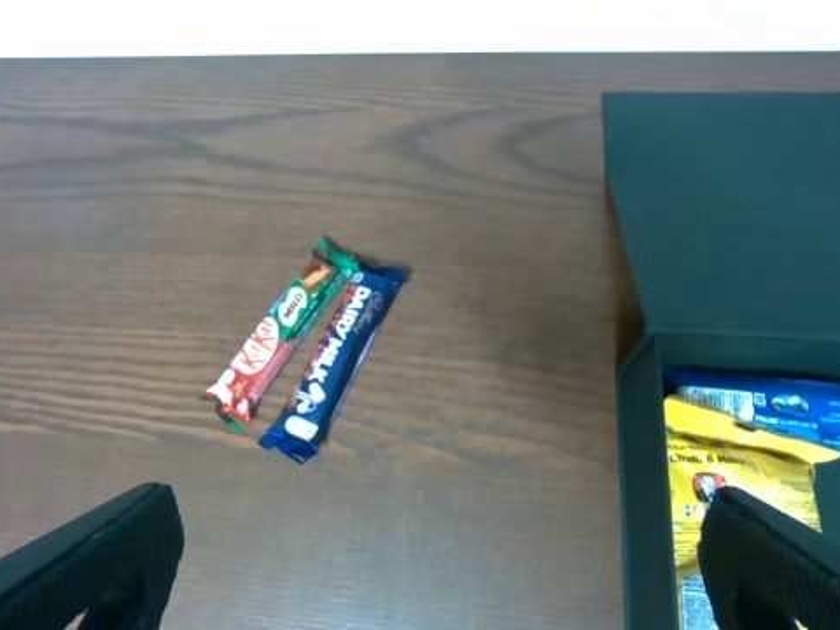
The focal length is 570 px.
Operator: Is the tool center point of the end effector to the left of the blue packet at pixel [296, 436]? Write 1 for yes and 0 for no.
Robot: 0
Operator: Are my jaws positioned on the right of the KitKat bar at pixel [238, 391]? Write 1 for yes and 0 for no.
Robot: 1
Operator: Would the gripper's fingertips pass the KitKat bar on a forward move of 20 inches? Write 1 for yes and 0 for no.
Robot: 1
